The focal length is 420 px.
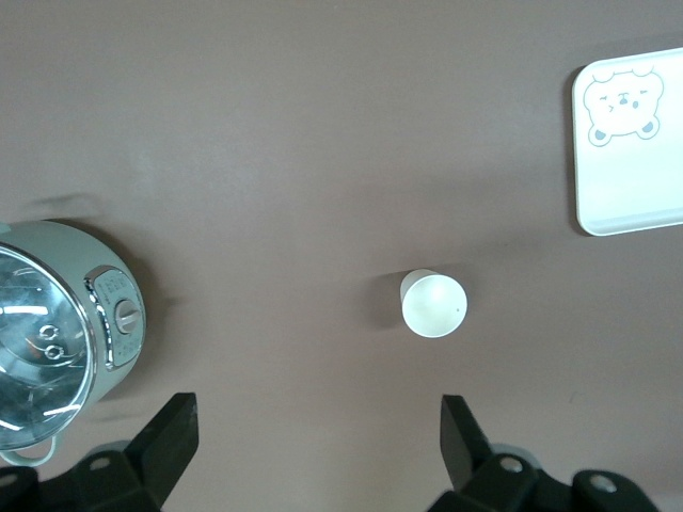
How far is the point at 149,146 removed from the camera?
1.737 ft

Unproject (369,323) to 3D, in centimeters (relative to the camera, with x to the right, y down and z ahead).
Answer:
(3.5, 8.8, 58.0)

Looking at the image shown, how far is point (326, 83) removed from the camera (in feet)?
1.70

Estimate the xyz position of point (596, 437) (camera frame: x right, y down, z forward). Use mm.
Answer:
(380, 268, 620)

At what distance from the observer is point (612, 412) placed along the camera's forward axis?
61.3cm

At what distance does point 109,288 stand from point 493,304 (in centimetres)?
49.2

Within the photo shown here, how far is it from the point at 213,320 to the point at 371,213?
263mm

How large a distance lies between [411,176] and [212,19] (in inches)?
12.30

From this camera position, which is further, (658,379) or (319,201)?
(658,379)

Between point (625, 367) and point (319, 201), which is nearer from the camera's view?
point (319, 201)

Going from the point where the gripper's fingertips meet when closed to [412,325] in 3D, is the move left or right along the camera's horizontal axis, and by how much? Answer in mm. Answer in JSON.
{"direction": "right", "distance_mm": 92}

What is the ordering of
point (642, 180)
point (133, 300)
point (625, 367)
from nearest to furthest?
point (133, 300) → point (642, 180) → point (625, 367)

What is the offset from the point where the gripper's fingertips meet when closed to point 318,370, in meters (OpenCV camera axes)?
(-0.027, 0.095, 0.428)

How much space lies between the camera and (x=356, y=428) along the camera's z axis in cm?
61.0

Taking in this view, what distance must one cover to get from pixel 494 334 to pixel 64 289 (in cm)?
53.5

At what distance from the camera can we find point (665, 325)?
23.16 inches

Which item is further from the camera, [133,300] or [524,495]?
[133,300]

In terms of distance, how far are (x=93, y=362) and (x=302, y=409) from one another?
284 mm

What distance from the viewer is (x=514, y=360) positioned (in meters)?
0.59

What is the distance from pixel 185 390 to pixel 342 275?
28.4 cm

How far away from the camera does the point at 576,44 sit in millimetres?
514

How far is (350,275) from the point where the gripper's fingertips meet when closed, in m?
0.41

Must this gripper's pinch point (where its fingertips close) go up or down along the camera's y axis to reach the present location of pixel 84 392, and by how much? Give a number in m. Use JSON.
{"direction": "down", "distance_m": 0.083}

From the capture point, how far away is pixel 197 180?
1.767 ft

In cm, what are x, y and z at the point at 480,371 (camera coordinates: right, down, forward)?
(19.6, 16.1, 59.6)

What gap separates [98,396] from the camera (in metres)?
0.49

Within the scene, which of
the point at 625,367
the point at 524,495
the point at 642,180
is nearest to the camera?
the point at 524,495
